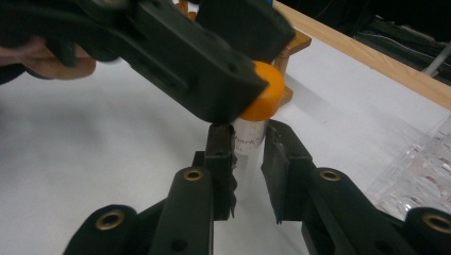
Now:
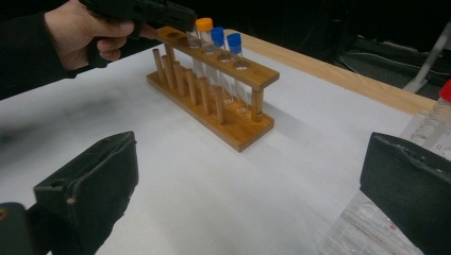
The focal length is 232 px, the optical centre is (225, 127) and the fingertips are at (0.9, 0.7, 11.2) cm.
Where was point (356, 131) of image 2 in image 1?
[380, 115]
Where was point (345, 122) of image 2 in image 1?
[368, 105]
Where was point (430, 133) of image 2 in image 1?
out of view
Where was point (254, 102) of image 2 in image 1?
[278, 69]
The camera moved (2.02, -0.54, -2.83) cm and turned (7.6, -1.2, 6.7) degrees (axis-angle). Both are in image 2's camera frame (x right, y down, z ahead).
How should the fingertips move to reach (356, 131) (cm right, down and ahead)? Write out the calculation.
In image 1: (380, 115)
Lens distortion: small
Corrected for the turn = (380, 115) rotated by (-7.6, 1.2, -6.7) degrees = (386, 127)
Disparity in x = 386 - 356 = 30 px
Pixels from centre = 386 - 225 = 161 px
Depth = (focal length * move right - pixels from centre * move ahead) / disparity = (232 * 2.02 - 161 * (-2.83)) / 30 = (468.64 - (-455.63)) / 30 = 924.27 / 30 = 30.8 cm
Right of the camera ~ 17.6 cm
Down from the camera ~ 0.5 cm
Offset = (right, down, depth) - fingertips = (17.6, 0.5, 30.8) - (0.9, 0.7, 11.2) = (16.7, -0.2, 19.6) cm
Is that point where the fingertips would close? no
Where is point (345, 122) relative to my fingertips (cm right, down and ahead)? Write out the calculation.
In image 1: (368, 105)
Lens distortion: small
Corrected for the turn = (368, 105) rotated by (-7.6, 1.2, -6.7) degrees = (372, 119)
Disparity in x = 372 - 345 = 27 px
Pixels from centre = 372 - 225 = 147 px
Depth = (focal length * move right - pixels from centre * move ahead) / disparity = (232 * 2.02 - 147 * (-2.83)) / 27 = (468.64 - (-416.01)) / 27 = 884.65 / 27 = 32.8 cm
Right of the camera ~ 17.1 cm
Down from the camera ~ -0.6 cm
Offset = (right, down, depth) - fingertips = (17.1, -0.6, 32.8) - (0.9, 0.7, 11.2) = (16.2, -1.3, 21.6) cm
Is that point where the fingertips would close? no
